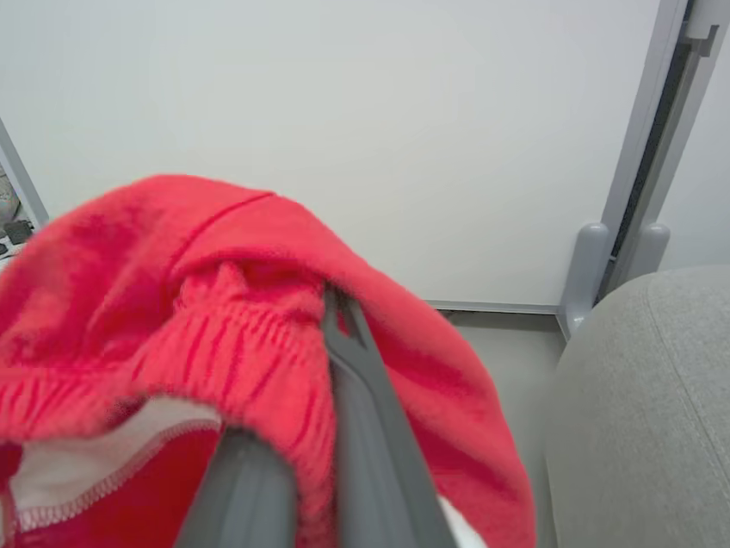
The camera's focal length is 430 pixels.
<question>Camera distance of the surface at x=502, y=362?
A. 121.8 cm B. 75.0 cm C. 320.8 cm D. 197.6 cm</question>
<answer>B.</answer>
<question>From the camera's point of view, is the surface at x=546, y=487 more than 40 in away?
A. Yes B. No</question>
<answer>B.</answer>
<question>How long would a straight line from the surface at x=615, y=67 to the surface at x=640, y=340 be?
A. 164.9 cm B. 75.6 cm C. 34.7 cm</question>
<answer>C.</answer>
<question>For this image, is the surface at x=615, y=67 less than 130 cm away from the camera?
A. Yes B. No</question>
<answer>A.</answer>
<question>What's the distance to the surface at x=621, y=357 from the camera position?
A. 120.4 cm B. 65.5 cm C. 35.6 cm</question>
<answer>C.</answer>
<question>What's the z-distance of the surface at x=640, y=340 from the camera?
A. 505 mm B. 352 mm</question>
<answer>B.</answer>
